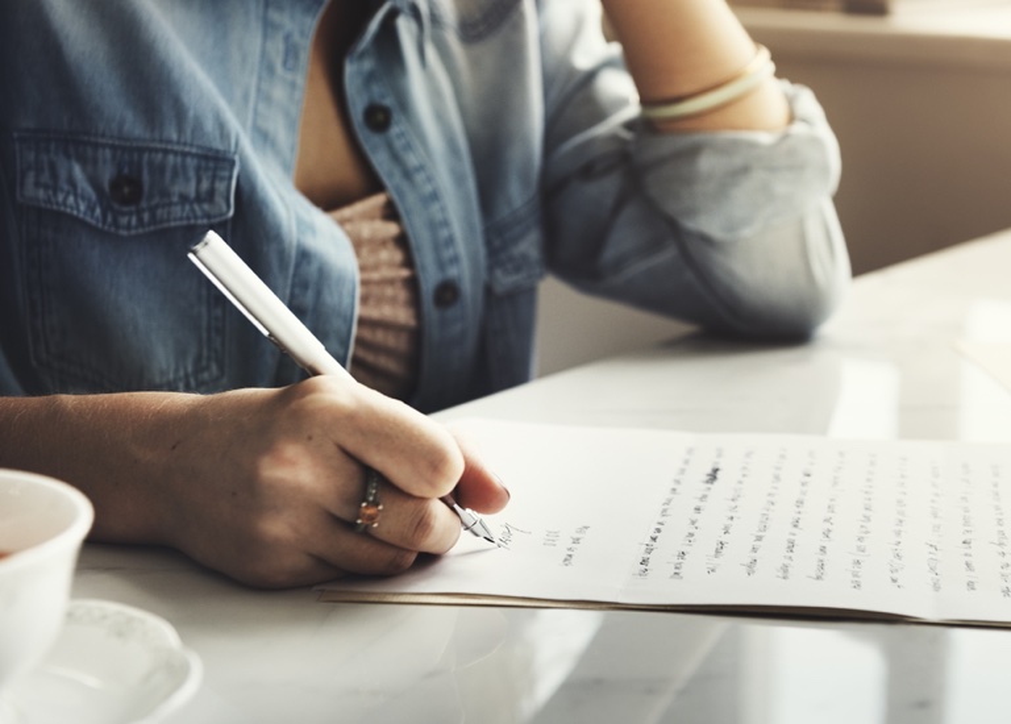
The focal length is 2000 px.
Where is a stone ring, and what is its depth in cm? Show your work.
Location: (369, 503)
Edge pixels: (363, 532), (374, 470)
Apparent size = √((374 - 363)² + (532 - 470)²) = 63 px
Actual size ≈ 2.1 cm
Distance from the camera = focal length × actual size / apparent size = 2000 × 2.1 / 63 = 66.7 cm
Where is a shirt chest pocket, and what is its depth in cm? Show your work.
Location: (119, 261)
Edge pixels: (105, 140), (134, 387)
Apparent size = √((134 - 105)² + (387 - 140)²) = 249 px
Actual size ≈ 11.0 cm
Distance from the camera = focal length × actual size / apparent size = 2000 × 11.0 / 249 = 88.4 cm
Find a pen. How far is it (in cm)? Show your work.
Location: (286, 332)
Edge pixels: (199, 242), (496, 543)
Apparent size = √((496 - 199)² + (543 - 242)²) = 423 px
Actual size ≈ 14.1 cm
Distance from the camera = focal length × actual size / apparent size = 2000 × 14.1 / 423 = 66.7 cm
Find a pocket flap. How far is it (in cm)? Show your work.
Location: (125, 181)
Edge pixels: (17, 170), (233, 194)
Apparent size = √((233 - 17)² + (194 - 170)²) = 217 px
Actual size ≈ 9.5 cm
Distance from the camera = focal length × actual size / apparent size = 2000 × 9.5 / 217 = 87.6 cm
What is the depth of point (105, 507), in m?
0.693
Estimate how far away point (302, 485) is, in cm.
65.9
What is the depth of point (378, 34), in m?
0.974
